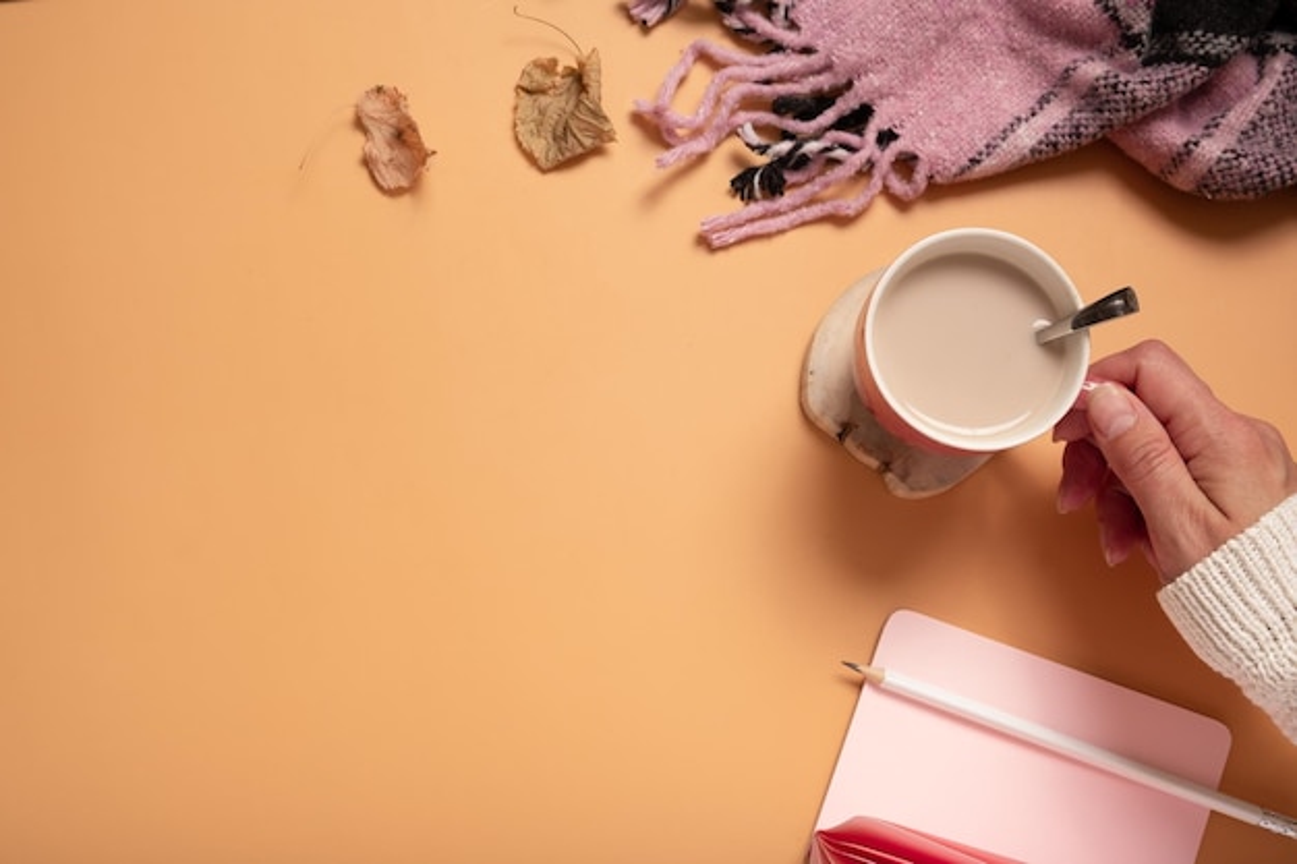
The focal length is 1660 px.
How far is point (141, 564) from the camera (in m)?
0.651
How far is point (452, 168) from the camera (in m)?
0.660
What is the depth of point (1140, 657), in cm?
64.6
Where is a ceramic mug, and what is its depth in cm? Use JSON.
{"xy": [968, 342], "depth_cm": 59.4}
